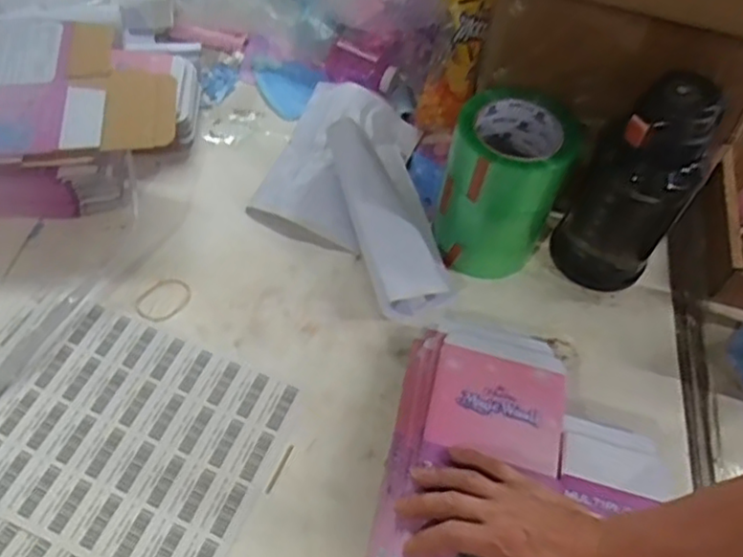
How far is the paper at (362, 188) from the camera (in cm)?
72.1
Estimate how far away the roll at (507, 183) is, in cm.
66.8
